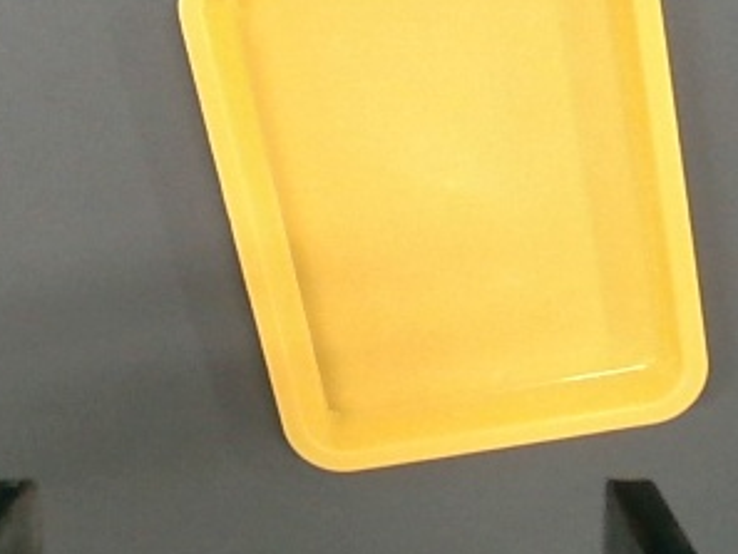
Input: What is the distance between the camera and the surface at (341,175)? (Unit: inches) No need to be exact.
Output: 23 in
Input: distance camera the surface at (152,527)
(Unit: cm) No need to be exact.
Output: 69 cm
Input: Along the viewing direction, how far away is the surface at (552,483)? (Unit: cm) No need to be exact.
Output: 66 cm
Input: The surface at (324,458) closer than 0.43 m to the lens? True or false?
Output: false
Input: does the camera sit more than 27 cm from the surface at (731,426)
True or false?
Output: true
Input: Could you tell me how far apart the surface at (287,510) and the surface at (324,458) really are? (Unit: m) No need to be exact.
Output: 0.07 m
